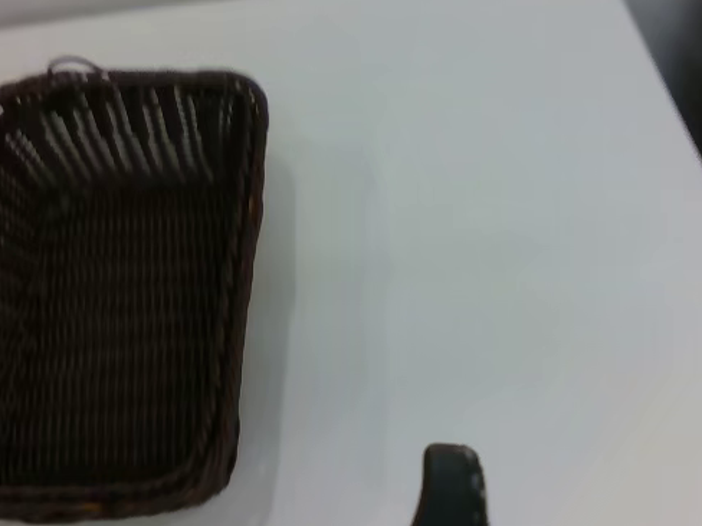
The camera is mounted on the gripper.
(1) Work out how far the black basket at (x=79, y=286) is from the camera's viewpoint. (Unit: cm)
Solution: 57.7 cm.
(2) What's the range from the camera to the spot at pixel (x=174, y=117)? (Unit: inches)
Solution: 23.0 in.
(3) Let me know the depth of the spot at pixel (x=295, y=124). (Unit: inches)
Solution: 25.3 in.
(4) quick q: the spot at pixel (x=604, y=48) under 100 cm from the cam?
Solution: Yes.
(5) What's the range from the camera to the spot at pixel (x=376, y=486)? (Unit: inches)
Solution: 19.5 in.
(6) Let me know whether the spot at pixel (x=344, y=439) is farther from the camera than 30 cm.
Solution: Yes.
